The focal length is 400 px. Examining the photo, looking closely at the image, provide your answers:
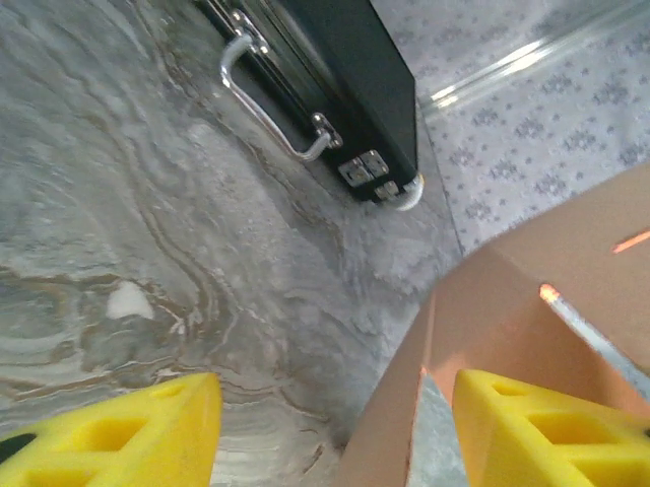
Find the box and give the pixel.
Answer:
(528,294)

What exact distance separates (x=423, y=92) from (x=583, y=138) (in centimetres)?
30.8

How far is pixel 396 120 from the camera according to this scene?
0.379 meters

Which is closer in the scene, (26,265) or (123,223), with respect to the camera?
(26,265)

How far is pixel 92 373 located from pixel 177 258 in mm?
69

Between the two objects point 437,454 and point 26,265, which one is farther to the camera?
point 437,454

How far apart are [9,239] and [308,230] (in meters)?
0.198

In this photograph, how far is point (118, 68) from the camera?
0.705 feet

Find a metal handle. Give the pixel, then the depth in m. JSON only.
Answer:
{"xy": [258, 113], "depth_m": 0.295}

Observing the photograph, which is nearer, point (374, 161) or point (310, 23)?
point (310, 23)

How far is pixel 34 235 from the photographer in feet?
0.514

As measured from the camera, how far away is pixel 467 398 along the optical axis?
3.29 inches

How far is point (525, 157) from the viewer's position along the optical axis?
72.6 cm

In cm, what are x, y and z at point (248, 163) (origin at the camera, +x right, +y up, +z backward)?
(-5.8, 5.7, -28.2)

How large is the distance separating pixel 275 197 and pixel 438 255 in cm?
33.9

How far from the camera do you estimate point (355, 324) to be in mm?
333

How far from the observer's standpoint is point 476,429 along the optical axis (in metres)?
0.079

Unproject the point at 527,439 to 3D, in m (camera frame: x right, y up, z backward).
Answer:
(0.030, -0.030, -0.061)

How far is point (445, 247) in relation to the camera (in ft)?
2.005
